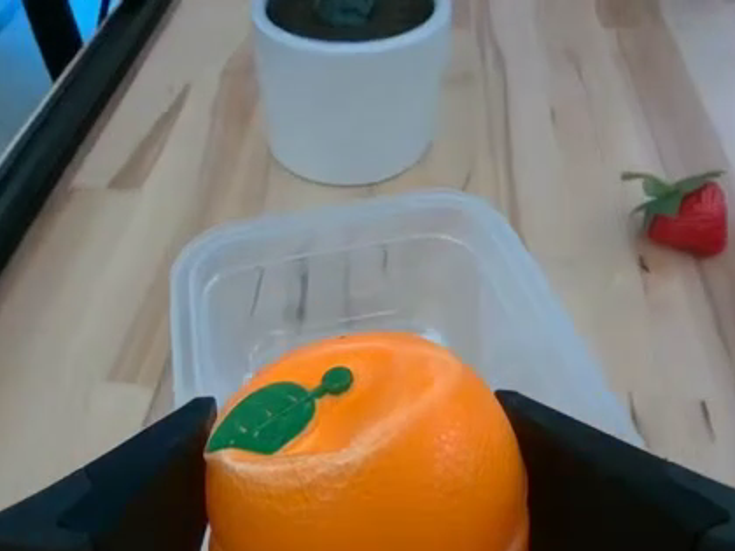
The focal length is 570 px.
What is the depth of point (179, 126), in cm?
33.4
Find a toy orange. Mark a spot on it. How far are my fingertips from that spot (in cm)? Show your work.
Where the fingertips would meet: pixel (352, 419), depth: about 11.0 cm
Toy orange: pixel (366, 480), depth: about 7.4 cm
Ahead = object depth - fingertip depth = 7.4 - 11.0 = -3.6 cm
Right of the fingertips: about -0.1 cm
Down from the fingertips: about 0.2 cm
Straight-line distance = sqrt(ahead^2 + right^2 + down^2) = sqrt((-3.6)^2 + (-0.1)^2 + 0.2^2) = 3.6 cm
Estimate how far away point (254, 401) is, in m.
0.090
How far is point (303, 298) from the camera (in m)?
0.251
